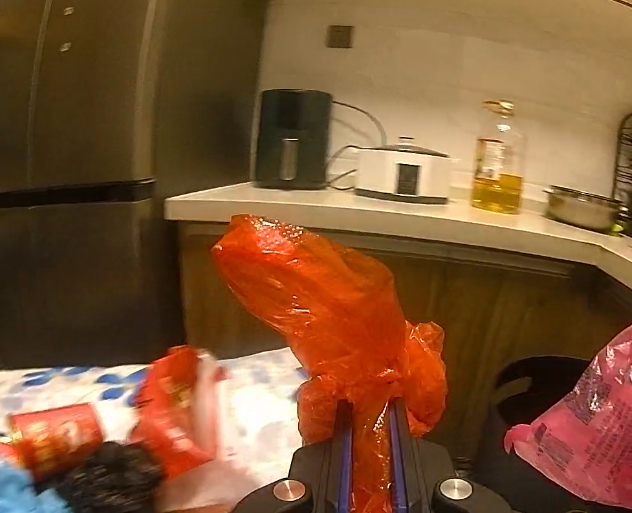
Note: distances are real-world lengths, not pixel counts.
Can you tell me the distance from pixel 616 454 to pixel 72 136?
1013mm

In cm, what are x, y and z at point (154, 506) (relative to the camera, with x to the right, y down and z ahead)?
(-11.3, 15.6, 21.0)

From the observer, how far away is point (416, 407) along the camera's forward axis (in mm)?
120

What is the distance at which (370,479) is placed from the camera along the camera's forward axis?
105 mm

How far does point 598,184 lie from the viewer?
3.868 feet

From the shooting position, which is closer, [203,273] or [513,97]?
[203,273]

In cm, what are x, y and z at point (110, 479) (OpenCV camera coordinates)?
(-13.5, 13.1, 19.9)

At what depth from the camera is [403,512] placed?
66 mm

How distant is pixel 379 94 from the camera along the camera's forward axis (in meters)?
1.277

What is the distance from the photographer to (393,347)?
0.113m

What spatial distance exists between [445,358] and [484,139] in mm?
646

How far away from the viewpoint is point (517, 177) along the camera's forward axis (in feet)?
3.451

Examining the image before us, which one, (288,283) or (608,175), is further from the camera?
(608,175)

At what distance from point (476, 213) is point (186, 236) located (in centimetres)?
69.8

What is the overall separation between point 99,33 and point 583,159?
1514 millimetres

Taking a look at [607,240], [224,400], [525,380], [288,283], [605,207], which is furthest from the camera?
[605,207]

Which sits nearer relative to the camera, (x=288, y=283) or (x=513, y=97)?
(x=288, y=283)

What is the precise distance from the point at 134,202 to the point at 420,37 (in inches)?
41.47

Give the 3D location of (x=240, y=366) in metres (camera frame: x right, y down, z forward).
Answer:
(-0.101, 0.142, 0.508)

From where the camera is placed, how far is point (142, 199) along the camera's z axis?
2.643 feet

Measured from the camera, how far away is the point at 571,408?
11.1cm

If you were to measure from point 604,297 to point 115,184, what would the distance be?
107.5cm

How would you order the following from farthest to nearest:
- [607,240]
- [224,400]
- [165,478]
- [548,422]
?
[607,240] → [224,400] → [165,478] → [548,422]
